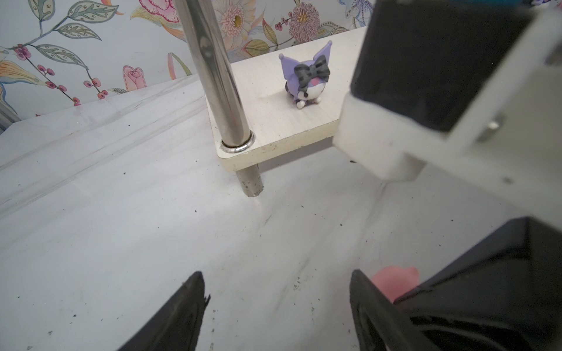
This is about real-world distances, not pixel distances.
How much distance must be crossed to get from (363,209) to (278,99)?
0.137 m

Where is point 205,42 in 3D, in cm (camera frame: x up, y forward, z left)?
(6.9, 11.4, 4.2)

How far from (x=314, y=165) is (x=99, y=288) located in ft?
0.759

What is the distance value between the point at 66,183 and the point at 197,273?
309mm

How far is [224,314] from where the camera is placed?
14.8cm

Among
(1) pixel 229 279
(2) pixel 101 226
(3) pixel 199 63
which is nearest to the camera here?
(3) pixel 199 63

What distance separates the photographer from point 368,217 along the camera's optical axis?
0.602 feet

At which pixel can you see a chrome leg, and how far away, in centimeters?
(219, 76), 12.9 centimeters

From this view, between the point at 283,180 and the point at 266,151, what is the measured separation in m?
0.062

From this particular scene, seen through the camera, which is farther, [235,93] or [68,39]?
[68,39]

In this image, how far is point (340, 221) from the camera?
18.5 centimetres

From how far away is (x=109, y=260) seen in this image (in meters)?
0.188

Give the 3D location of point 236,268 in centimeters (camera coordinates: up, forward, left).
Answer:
(-7.8, 16.9, 3.6)

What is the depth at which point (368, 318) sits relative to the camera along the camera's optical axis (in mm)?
78

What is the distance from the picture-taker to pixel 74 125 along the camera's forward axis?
0.376 metres

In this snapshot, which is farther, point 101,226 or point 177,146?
point 177,146

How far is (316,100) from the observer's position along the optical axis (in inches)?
7.66

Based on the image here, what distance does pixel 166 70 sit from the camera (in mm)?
491

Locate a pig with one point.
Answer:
(395,282)
